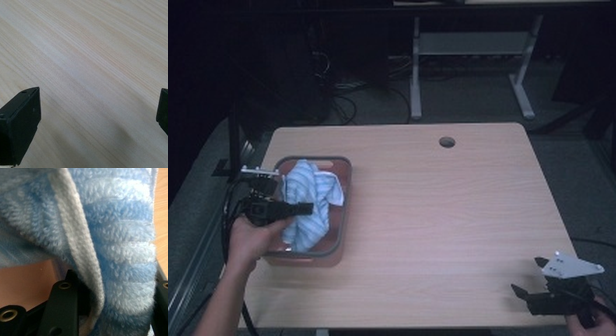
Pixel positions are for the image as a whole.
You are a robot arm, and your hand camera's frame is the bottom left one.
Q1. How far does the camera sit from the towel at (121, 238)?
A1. 6.2 centimeters.

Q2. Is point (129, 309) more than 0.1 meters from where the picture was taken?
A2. Nope.

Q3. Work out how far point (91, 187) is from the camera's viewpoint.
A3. 6.4 centimeters.

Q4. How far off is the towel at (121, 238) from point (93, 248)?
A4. 1.3 centimeters.

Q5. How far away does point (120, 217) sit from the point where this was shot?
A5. 6.2 centimeters.

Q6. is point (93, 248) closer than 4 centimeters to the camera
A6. Nope.

